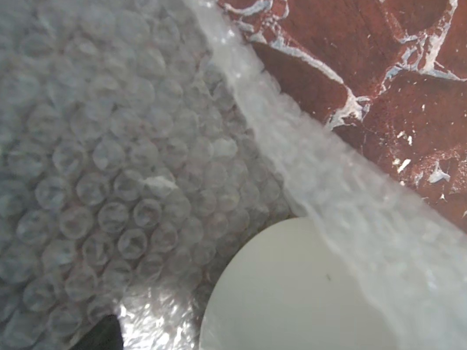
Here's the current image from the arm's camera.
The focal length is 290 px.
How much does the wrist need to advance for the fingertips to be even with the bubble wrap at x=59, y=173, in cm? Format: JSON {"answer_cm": 1.6}
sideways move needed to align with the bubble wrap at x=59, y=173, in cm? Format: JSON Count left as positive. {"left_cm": 6.0}
